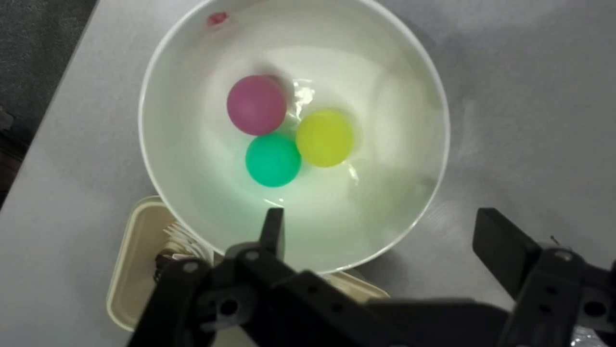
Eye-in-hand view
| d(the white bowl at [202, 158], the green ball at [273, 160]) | 5.3 cm |
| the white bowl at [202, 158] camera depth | 25.2 cm |
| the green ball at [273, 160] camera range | 23.9 cm |
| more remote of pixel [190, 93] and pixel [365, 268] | pixel [365, 268] |
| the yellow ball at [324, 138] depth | 23.8 cm |
